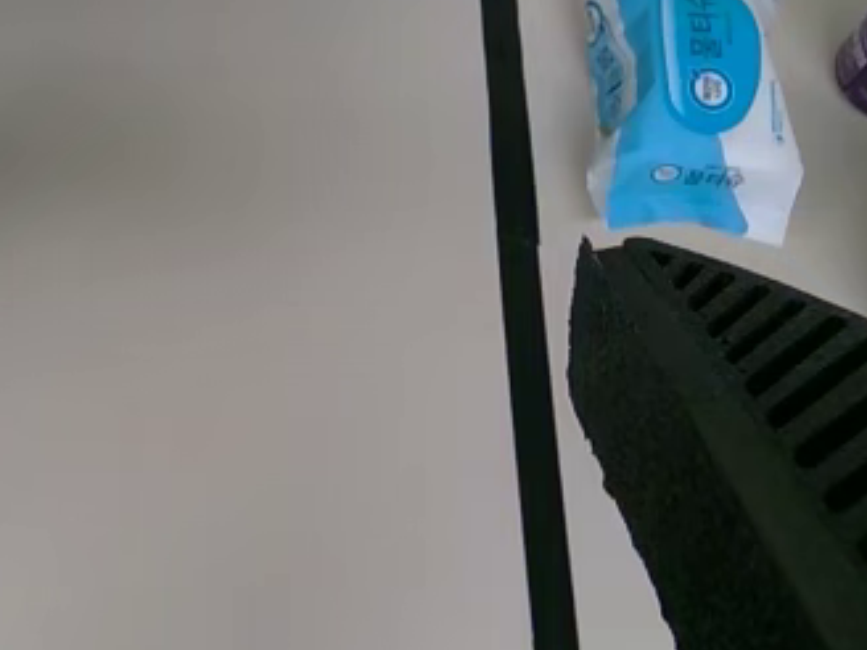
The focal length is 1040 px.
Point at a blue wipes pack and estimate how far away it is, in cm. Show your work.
Position in the image: (696, 146)
Edge pixels: (593, 91), (781, 91)
Span in the image = 781 - 593 = 188 px
Real span ≈ 8.2 cm
Depth = focal length × real span / span in the image = 1040 × 8.2 / 188 = 45.4 cm
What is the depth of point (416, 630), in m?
0.40
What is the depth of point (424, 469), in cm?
43.0
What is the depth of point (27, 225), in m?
0.47
